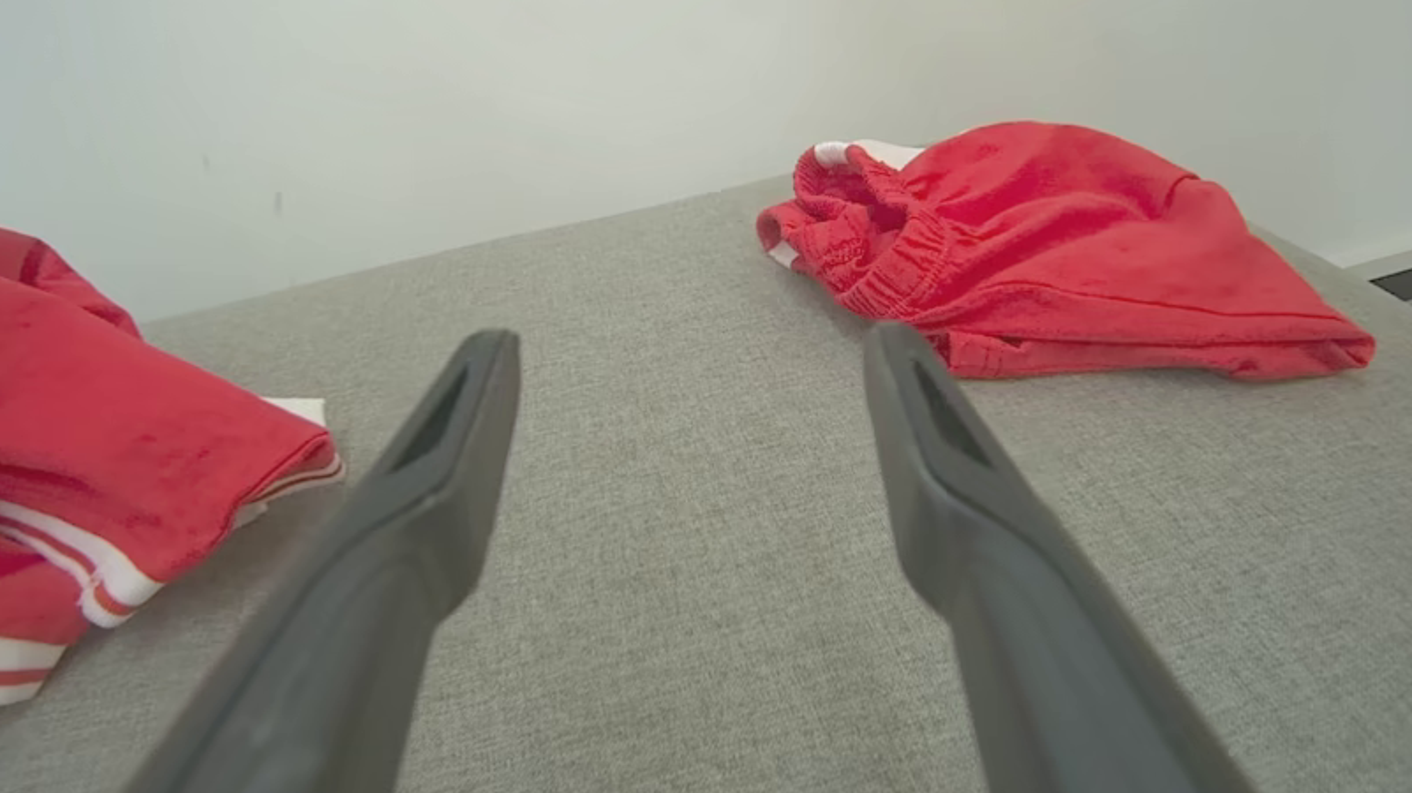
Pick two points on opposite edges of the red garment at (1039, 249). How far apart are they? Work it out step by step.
Real size: about 19.1 cm
Endpoints: (763, 247), (1273, 251)
Size in pixels = sqrt((1273 - 763)^2 + (251 - 247)^2) = 510 px
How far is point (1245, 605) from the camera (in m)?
0.205
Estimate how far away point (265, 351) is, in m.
0.368
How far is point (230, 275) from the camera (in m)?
0.593
